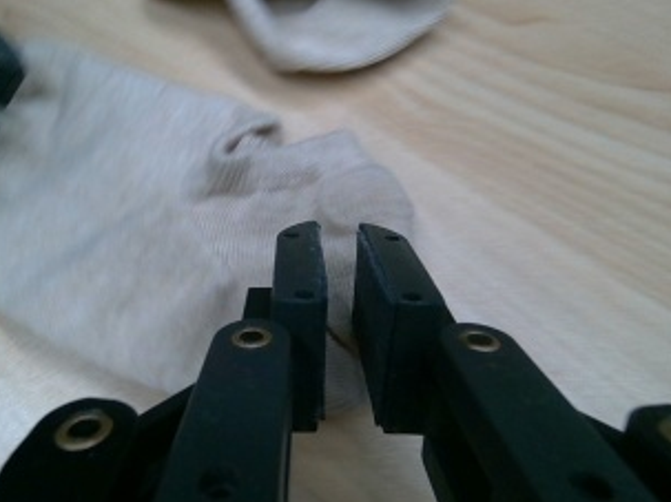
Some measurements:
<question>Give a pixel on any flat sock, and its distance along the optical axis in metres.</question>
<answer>[105, 237], 0.101 metres</answer>
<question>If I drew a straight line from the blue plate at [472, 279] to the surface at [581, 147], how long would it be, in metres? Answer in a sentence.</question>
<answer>I can't find the blue plate in this picture.</answer>
